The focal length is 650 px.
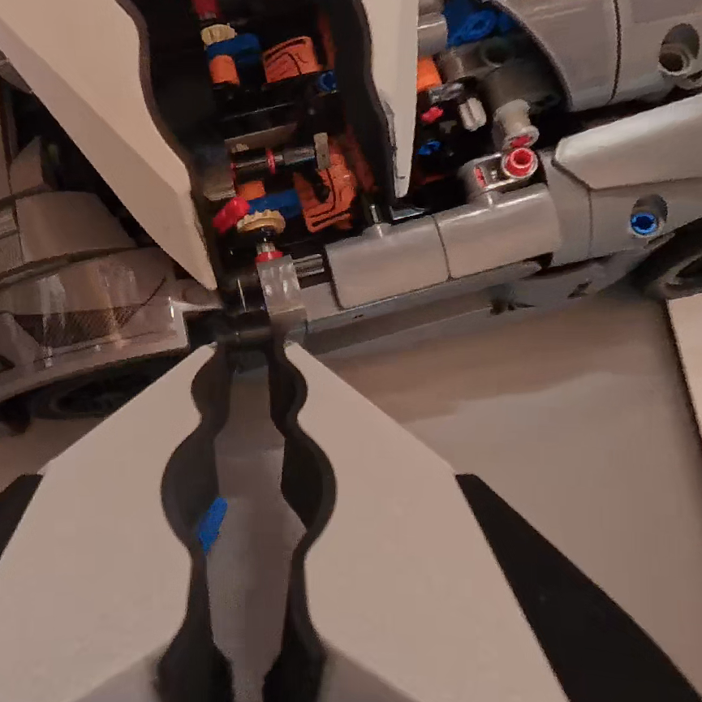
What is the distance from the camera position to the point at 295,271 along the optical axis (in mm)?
145

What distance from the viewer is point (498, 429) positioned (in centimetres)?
19.0

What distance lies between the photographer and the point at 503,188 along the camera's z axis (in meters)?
0.15

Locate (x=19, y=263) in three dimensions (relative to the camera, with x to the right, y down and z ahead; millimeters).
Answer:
(-72, -19, 134)

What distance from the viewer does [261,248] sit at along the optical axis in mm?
154

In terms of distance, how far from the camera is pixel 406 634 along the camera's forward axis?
0.07 metres

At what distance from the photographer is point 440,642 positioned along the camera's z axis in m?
0.07

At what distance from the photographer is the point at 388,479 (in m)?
0.10

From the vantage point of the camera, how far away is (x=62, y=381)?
142 millimetres

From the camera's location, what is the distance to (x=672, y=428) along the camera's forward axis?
0.636ft
